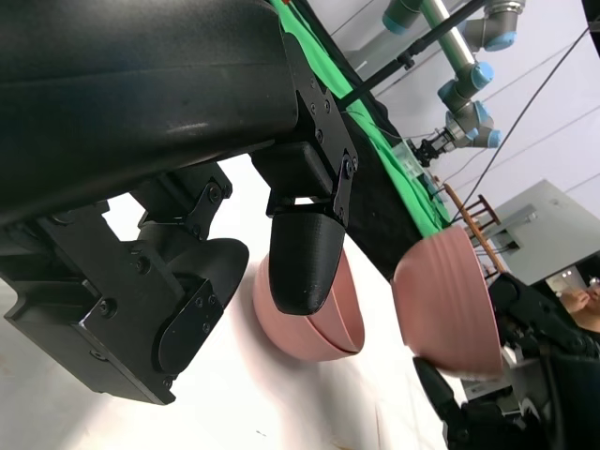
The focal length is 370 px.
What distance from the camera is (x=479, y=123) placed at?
1.353m

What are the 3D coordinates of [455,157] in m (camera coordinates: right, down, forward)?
(0.875, -0.392, 2.161)

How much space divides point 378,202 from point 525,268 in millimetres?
930

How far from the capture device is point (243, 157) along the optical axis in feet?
1.579

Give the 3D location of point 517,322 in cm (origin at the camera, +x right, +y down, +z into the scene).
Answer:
(14.4, 6.7, 25.1)

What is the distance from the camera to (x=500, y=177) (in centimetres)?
222.7

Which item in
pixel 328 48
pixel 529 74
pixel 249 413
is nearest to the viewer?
pixel 249 413

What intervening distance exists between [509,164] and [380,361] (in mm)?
2115

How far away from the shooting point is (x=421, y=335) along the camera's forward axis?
267 millimetres

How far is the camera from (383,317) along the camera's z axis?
0.582 metres

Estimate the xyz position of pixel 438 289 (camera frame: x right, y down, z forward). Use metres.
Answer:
(0.091, 0.044, 0.255)

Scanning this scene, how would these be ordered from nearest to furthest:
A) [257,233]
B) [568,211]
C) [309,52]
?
[257,233], [309,52], [568,211]

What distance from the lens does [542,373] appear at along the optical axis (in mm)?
224

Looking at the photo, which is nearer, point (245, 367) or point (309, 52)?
point (245, 367)

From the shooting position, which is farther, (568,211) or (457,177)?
(457,177)

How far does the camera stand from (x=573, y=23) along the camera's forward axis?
75.11 inches

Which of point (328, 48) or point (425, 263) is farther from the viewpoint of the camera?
point (328, 48)

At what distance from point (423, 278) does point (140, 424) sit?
19.7 cm

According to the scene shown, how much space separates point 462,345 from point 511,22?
1824 millimetres

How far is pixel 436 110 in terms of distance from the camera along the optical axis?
6.769 feet

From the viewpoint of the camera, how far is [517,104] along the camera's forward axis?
2097 millimetres

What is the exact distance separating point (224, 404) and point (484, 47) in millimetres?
1959

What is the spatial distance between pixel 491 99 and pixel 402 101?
0.520 meters
